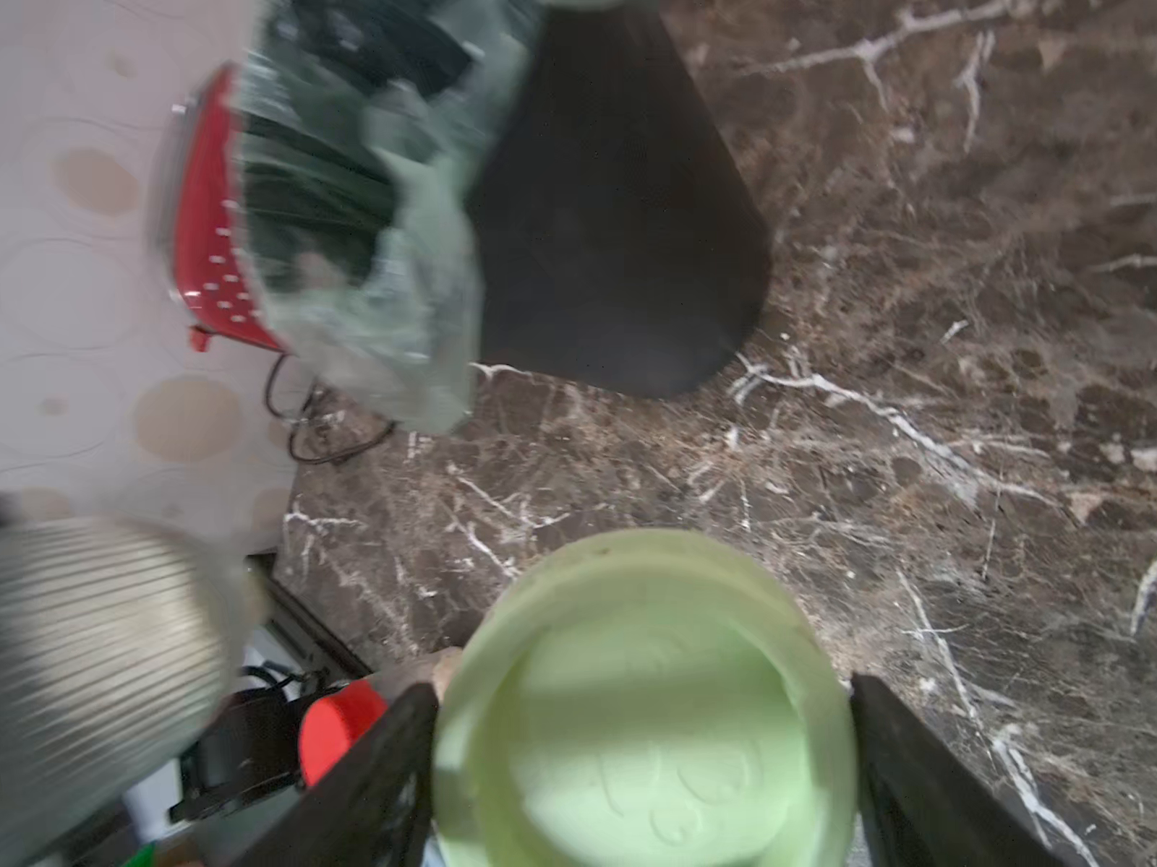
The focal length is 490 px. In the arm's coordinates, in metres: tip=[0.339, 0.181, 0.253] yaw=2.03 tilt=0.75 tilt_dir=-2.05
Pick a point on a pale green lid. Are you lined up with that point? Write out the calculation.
Pale green lid: pixel (644, 732)
Where the gripper would land if it went straight down: (647, 707)
Gap right in the picture ≈ -0.002 m
Gap up in the picture ≈ -0.006 m
Picture right, in the arm's axes = (cos(yaw), sin(yaw)) = (cos(2.03), sin(2.03)) = (-0.443, 0.896)
Picture up, in the arm's axes = (-sin(yaw), cos(yaw)) = (-0.896, -0.443)
Move = gap right × picture right + gap up × picture up = -0.002 × (-0.443, 0.896) + (-0.006) × (-0.896, -0.443) = (0.006, 0.001) m
Target = tip + move = (0.339, 0.181) + (0.006, 0.001) = (0.345, 0.182) m
Length of the move = √(0.006² + 0.001²) = 0.006 m
Lined up (within 0.02 m)? 0.006 < 0.02, so yes
